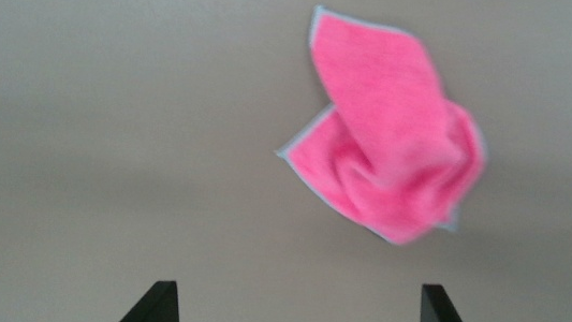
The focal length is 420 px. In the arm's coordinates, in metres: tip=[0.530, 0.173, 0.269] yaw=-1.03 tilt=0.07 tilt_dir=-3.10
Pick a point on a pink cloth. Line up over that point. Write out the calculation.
Pink cloth: pixel (391, 156)
Where the gripper would land: (326, 154)
Offset right in the image ≈ 0.063 m
Offset up in the image ≈ 0.004 m
Image right, in the arm's axes = (cos(yaw), sin(yaw)) = (cos(-1.03), sin(-1.03)) = (0.515, -0.857)
Image up, in the arm's axes = (-sin(yaw), cos(yaw)) = (0.857, 0.515)
Move = offset right · image right + offset up · image up = 0.063 · (0.515, -0.857) + 0.004 · (0.857, 0.515) = (0.036, -0.052) m
Target = tip + move = (0.530, 0.173) + (0.036, -0.052) = (0.566, 0.121) m
Length of the move = √(0.036² + (-0.052)²) = 0.063 m
Lined up to begin with (within 0.02 m)? 0.063 ≥ 0.02, so no
